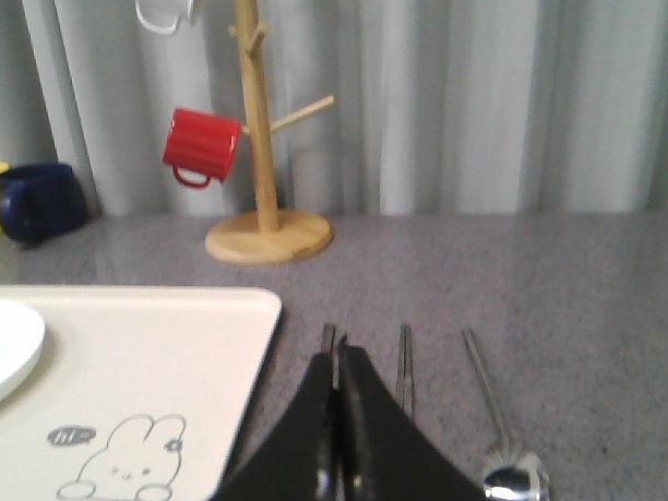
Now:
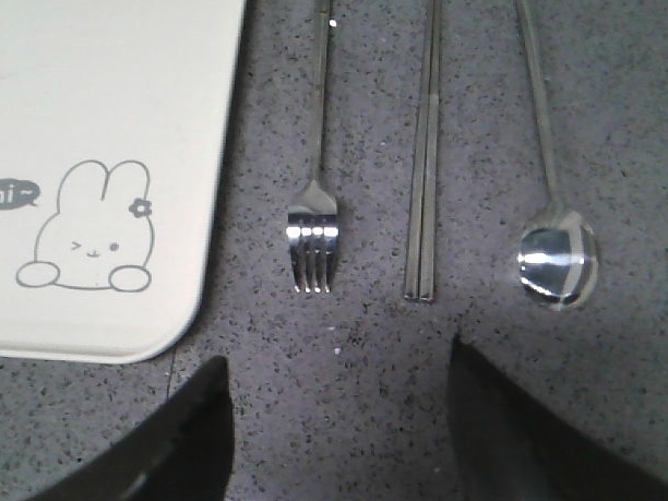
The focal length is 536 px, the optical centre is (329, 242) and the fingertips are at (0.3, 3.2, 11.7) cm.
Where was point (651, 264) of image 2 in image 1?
[595, 491]
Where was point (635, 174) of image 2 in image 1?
[569, 429]
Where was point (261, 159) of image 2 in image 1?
[275, 416]
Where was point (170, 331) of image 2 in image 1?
out of view
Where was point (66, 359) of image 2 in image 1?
out of view
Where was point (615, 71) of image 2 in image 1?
[539, 369]
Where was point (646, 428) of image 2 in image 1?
out of view
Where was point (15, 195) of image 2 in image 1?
[75, 437]
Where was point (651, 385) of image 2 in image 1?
out of view
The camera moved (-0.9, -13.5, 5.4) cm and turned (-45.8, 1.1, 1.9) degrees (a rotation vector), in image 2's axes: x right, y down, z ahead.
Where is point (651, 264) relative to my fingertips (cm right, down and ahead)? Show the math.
In image 1: (595, 491)
Lens distortion: small
Corrected for the turn = (595, 491) rotated by (45.8, -1.1, -1.9) degrees = (576, 29)
Parallax in y = 29 - 264 = -235 px
Pixels from centre = 29 - 242 = -213 px
Depth = (focal length * move down - pixels from centre * move ahead) / parallax = (536 * (-13.5) - (-213) * 5.4) / (-235) = (-7236 - (-1150.2)) / (-235) = -6085.8 / (-235) = 25.9 cm
Right of the camera: about 15.4 cm
Down from the camera: about 1.0 cm
Offset = (right, down, depth) - fingertips = (15.4, 1.0, 25.9) - (0.3, 3.2, 11.7) = (15.1, -2.2, 14.2) cm
Between the fingers? no
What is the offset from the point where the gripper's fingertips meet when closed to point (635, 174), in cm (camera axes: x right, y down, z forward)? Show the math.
In image 1: (569, 429)
Lens distortion: small
Corrected for the turn = (569, 429) rotated by (45.8, -1.1, -1.9) degrees = (569, -35)
Parallax in y = -35 - 174 = -209 px
Pixels from centre = -35 - 242 = -277 px
Depth = (focal length * move down - pixels from centre * move ahead) / parallax = (536 * (-13.5) - (-277) * 5.4) / (-209) = (-7236 - (-1495.8)) / (-209) = -5740.2 / (-209) = 27.5 cm
Right of the camera: about 15.5 cm
Down from the camera: about -3.5 cm
Offset = (right, down, depth) - fingertips = (15.5, -3.5, 27.5) - (0.3, 3.2, 11.7) = (15.2, -6.7, 15.8) cm
Between the fingers? no
